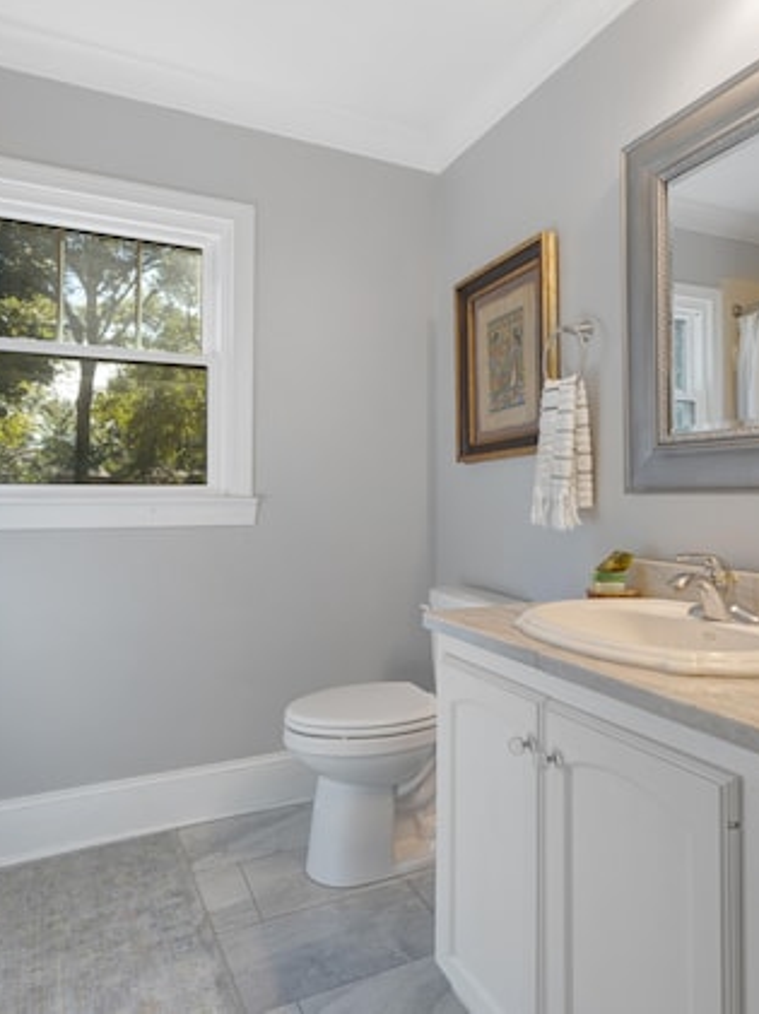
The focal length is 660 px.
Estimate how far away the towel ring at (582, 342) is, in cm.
182.8
